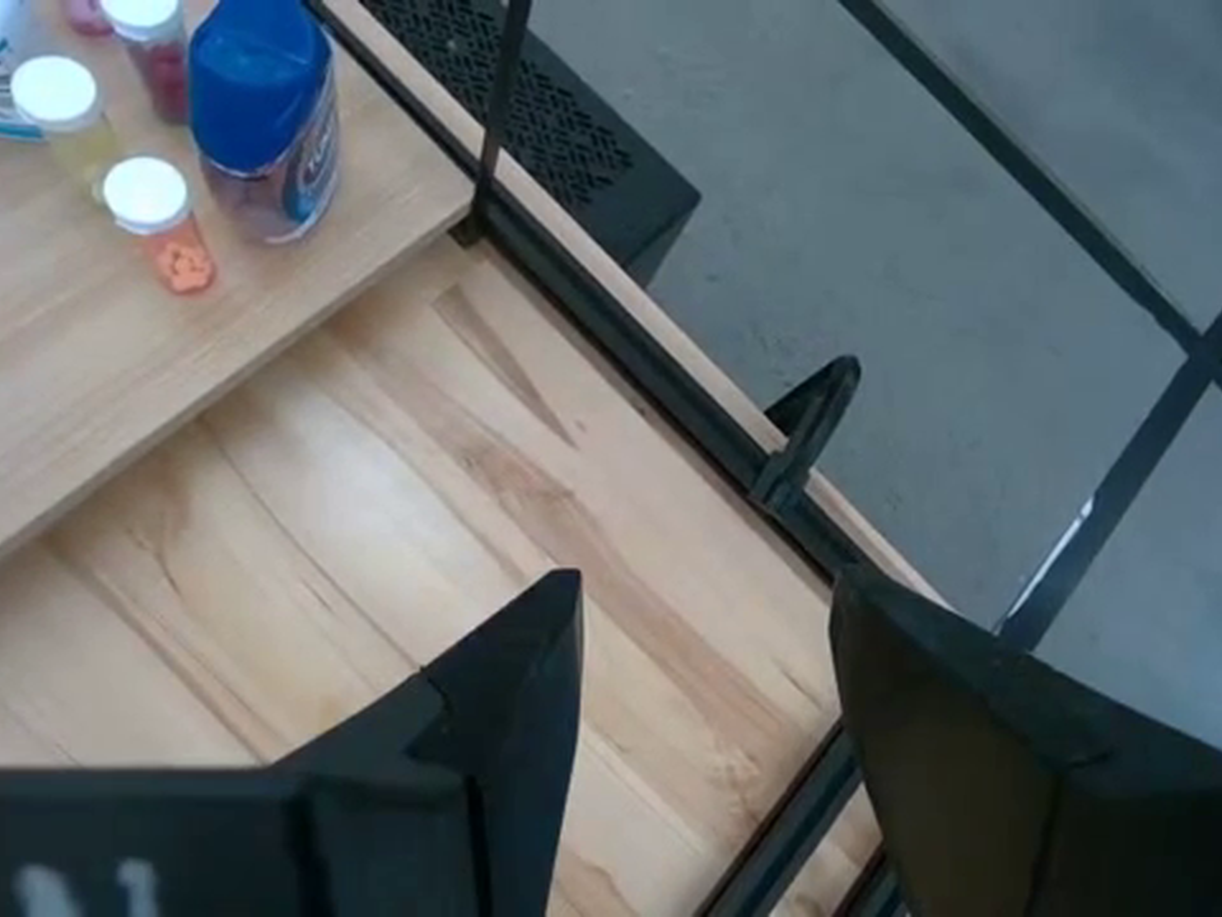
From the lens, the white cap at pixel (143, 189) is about 11.4 inches away.
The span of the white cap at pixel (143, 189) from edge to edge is 1.0 inches.
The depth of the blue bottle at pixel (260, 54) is 11.1 inches.
